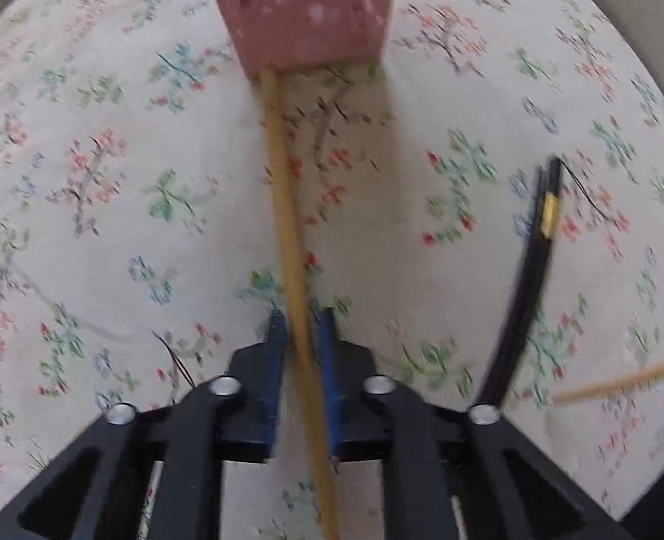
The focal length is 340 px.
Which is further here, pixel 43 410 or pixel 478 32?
pixel 478 32

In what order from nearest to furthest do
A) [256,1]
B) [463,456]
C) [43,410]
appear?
[463,456] < [256,1] < [43,410]

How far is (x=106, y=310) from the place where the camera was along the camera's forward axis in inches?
4.95

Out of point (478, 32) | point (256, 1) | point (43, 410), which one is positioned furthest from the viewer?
point (478, 32)

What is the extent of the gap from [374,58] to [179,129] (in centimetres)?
10.0

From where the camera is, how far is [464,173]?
0.442 ft

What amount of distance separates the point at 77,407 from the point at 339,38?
21.0 cm

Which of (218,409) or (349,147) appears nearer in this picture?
(218,409)

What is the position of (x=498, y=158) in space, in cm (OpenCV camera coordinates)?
(7.7, -4.8, 13.6)

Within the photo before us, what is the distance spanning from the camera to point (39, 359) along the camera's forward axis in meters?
0.122

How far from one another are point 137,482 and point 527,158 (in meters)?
0.185

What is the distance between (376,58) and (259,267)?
114 mm

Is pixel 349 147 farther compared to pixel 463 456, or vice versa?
pixel 349 147

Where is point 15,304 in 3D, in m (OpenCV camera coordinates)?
(-0.170, 0.025, 0.124)

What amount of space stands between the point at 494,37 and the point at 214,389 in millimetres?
212

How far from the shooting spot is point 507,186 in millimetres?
134

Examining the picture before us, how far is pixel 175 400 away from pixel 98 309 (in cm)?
5.4

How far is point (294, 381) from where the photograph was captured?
12.5cm

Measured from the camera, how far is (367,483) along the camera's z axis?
4.75 inches

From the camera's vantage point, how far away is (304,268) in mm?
130

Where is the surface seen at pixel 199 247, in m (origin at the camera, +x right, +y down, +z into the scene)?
(-0.053, -0.009, 0.130)

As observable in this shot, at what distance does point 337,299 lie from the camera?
0.421ft

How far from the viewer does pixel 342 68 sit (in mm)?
141
